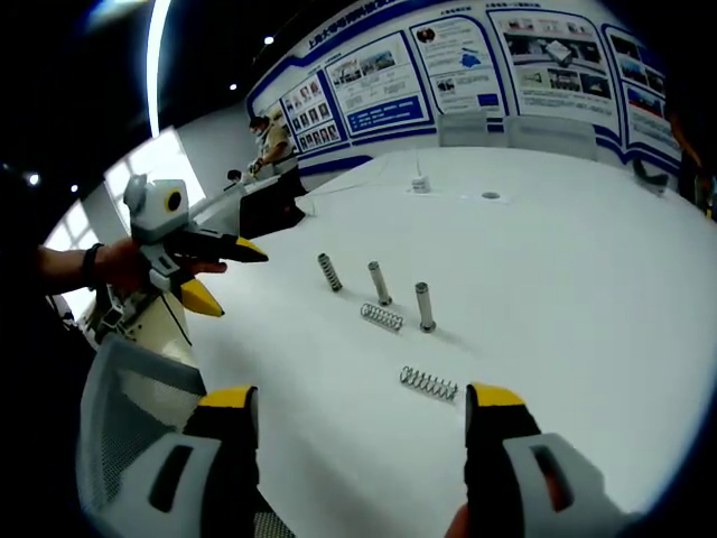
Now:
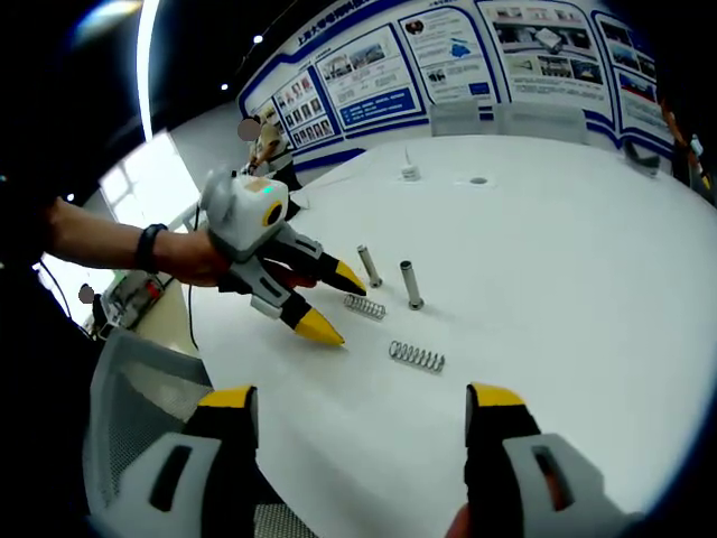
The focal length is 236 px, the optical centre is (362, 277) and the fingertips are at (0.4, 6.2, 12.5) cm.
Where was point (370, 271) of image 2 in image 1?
[380, 289]
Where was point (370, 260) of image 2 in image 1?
[381, 278]
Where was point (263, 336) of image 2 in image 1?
[266, 346]
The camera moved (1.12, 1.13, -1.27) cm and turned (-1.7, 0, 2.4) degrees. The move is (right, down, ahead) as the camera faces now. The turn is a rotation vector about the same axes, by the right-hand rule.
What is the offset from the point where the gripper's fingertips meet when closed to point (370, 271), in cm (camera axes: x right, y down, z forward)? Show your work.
In image 1: (380, 289)
Lens distortion: small
Without the rotation = (380, 289) rotated by (1.7, 0, -2.4) degrees = (380, 281)
Disparity in x = 380 − 370 = 10 px
Pixels from centre = 380 − 362 = 18 px
Depth = (focal length × move right − pixels from centre × move ahead) ÷ disparity = (236 × 1.12 − 18 × (-1.27)) ÷ 10 = (264.32 − (-22.86)) ÷ 10 = 287.18 ÷ 10 = 28.7 cm
Right of the camera = (x − centre x) × depth ÷ focal length = (370 − 362) × 28.7 ÷ 236 = 1.0 cm
Down from the camera = (y − centre y) × depth ÷ focal length = (271 − 277) × 28.7 ÷ 236 = -0.7 cm
Offset = (right, down, depth) − fingertips = (1.0, -0.7, 28.7) − (0.4, 6.2, 12.5) = (0.6, -6.9, 16.2) cm
If I closed now, would that point be between the fingertips? no
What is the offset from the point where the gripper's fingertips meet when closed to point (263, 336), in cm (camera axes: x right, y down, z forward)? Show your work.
In image 1: (266, 346)
Lens distortion: too large to triangulate
Depth ≈ 29.3 cm
Right of the camera ≈ -13.3 cm
Down from the camera ≈ 8.0 cm
Offset = (right, down, depth) − fingertips = (-13.3, 8.0, 29.3) − (0.4, 6.2, 12.5) = (-13.7, 1.8, 16.8) cm
If I closed now, would that point be between the fingertips? no
